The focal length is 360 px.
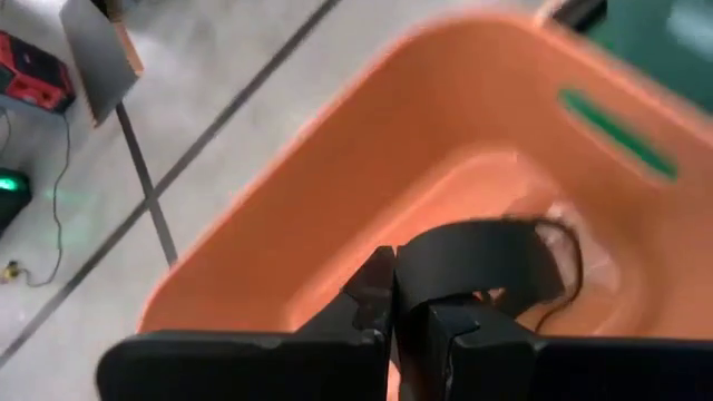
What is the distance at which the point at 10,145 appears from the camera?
2.778 m

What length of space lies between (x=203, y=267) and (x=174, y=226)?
1.713 m

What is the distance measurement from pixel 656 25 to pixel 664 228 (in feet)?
0.317

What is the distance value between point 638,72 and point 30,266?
305.2 centimetres

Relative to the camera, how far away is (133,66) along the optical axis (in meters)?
2.216

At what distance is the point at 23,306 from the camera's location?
85.52 inches

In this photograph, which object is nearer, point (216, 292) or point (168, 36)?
point (216, 292)

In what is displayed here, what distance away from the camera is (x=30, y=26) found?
296.5 centimetres

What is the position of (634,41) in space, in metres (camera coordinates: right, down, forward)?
(0.151, -0.089, 0.196)

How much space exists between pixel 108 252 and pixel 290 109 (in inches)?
50.59

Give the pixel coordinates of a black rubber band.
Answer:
(481, 258)

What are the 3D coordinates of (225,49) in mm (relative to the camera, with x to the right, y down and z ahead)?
(-690, -795, 1847)

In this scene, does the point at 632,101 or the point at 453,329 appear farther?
the point at 632,101

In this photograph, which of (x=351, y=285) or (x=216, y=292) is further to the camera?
(x=216, y=292)

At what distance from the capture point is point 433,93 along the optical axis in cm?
20.3

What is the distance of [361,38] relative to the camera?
1.480 m

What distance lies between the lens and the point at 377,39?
4.740 feet

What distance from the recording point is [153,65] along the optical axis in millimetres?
2119
